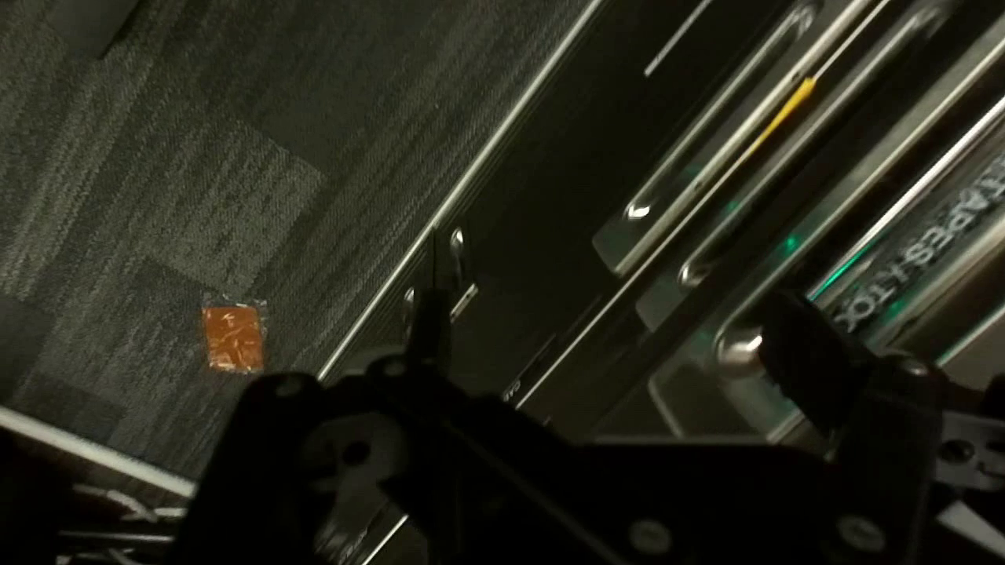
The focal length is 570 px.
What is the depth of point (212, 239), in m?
1.014
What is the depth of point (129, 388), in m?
1.111
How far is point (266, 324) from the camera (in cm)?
108.9
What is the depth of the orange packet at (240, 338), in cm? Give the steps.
Real span ≈ 10.6 cm
Edges: (206, 342), (263, 337)
Span in pixels = √((263 - 206)² + (342 - 337)²) = 57 px
Distance from the camera = focal length · real span / span in pixels = 570 · 10.6 / 57 = 106.0 cm
